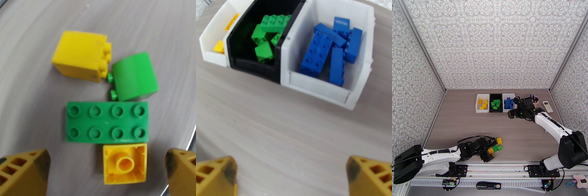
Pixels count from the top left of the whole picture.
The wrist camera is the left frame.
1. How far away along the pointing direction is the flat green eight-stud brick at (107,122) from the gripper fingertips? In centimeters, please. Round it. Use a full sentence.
Looking down the gripper's axis, the fingertips are behind the flat green eight-stud brick at (107,122) by 2 cm.
